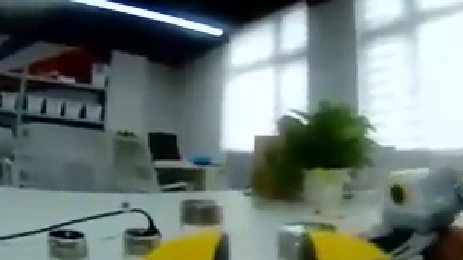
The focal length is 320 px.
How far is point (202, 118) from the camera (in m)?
5.17
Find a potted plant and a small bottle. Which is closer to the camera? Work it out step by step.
Potted plant: pixel (327, 143), depth: about 108.4 cm
Small bottle: pixel (66, 245), depth: about 24.9 cm
Comparison: 24.9 < 108.4
Closer to the camera: small bottle
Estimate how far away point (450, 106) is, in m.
2.21
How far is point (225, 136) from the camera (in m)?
4.61
